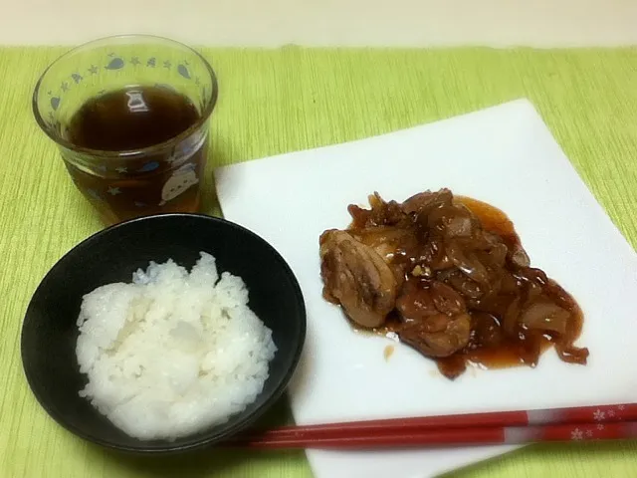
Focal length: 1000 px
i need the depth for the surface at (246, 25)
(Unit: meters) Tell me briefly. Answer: Somewhere near 0.592 m.
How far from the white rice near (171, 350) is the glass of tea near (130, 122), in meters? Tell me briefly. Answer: That's roughly 0.115 m.
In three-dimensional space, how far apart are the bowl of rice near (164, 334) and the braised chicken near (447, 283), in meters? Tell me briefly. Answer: Around 0.123 m.
